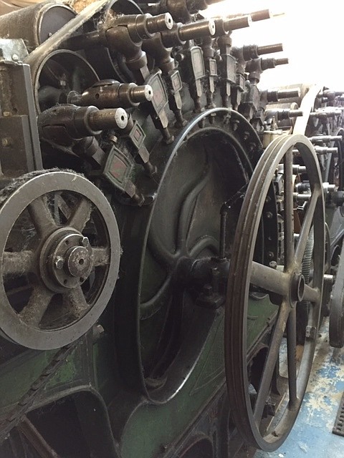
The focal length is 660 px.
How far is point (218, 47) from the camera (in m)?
2.246
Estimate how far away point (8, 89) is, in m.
1.434
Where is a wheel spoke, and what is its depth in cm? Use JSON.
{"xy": [271, 361], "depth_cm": 210.2}
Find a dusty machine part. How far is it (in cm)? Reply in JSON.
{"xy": [284, 296], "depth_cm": 210.6}
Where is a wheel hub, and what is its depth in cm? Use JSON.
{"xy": [66, 260], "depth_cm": 139.9}
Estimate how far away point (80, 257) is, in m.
1.419
